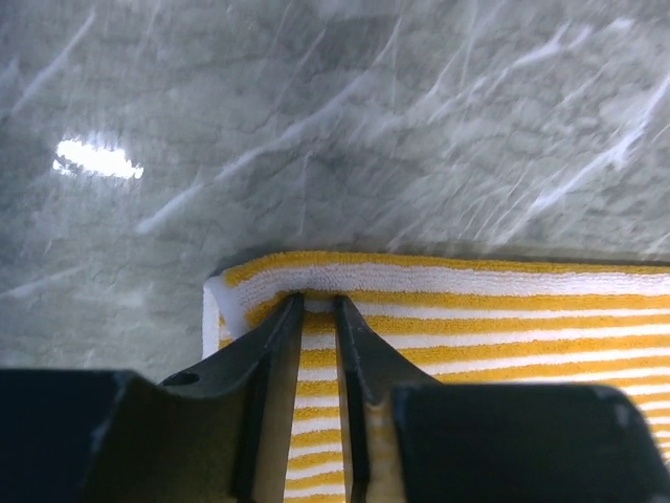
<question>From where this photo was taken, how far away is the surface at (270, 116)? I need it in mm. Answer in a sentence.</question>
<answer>The range from the camera to the surface at (270, 116) is 117 mm.</answer>
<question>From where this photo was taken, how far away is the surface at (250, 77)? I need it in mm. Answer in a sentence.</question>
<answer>The range from the camera to the surface at (250, 77) is 110 mm.</answer>
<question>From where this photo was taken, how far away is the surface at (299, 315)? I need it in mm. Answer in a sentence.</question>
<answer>The range from the camera to the surface at (299, 315) is 141 mm.</answer>
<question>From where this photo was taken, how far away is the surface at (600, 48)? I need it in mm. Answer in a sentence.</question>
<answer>The range from the camera to the surface at (600, 48) is 132 mm.</answer>
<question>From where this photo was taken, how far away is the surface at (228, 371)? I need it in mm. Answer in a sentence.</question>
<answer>The range from the camera to the surface at (228, 371) is 79 mm.</answer>
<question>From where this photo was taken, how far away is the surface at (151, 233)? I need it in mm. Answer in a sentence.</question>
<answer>The range from the camera to the surface at (151, 233) is 126 mm.</answer>
